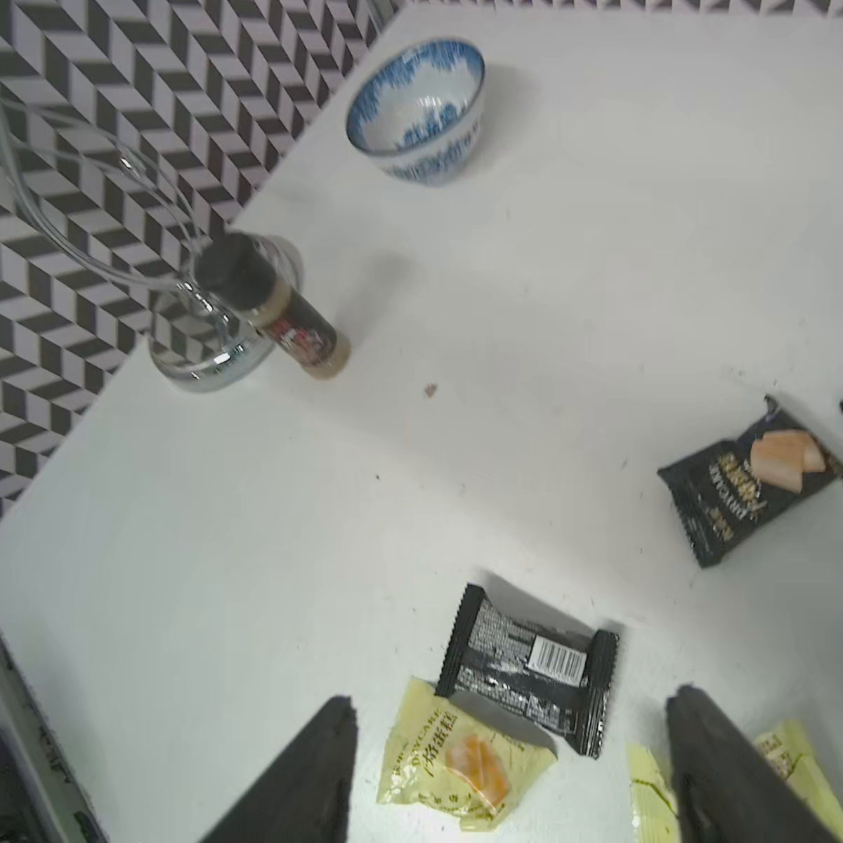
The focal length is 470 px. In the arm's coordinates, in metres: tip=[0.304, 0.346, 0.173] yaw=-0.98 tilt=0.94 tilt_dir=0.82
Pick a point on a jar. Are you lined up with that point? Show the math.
Jar: pixel (270, 314)
Where the gripper would land if it went straight down: (578, 690)
Error right in the picture ≈ -0.186 m
Error up in the picture ≈ 0.215 m
Picture right, in the arm's axes = (cos(yaw), sin(yaw)) = (cos(-0.98), sin(-0.98)) = (0.557, -0.830)
Picture up, in the arm's axes = (-sin(yaw), cos(yaw)) = (0.830, 0.557)
Move = error right × picture right + error up × picture up = -0.186 × (0.557, -0.830) + 0.215 × (0.830, 0.557) = (0.075, 0.274) m
New position = tip + move = (0.304, 0.346) + (0.075, 0.274) = (0.379, 0.620) m
Distance to move = √(0.075² + 0.274²) = 0.284 m
Lined up (within 0.02 m)? 0.284 ≥ 0.02, so no
